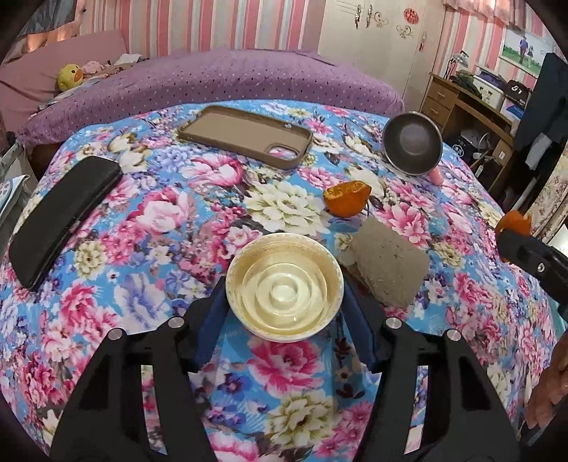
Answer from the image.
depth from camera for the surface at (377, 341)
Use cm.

Maybe 6.7 centimetres.

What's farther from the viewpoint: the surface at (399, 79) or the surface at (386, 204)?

The surface at (399, 79), by depth.

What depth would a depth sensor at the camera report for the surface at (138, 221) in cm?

It's roughly 14.1 centimetres from the lens.

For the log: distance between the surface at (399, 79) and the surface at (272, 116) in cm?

~264.5 centimetres

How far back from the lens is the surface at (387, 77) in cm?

I'd estimate 186.9 centimetres.

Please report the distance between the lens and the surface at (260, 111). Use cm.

26.3 centimetres, roughly.

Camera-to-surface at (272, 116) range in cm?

I'd estimate 26.0 centimetres.

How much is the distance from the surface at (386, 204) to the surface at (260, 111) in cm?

19.7 centimetres

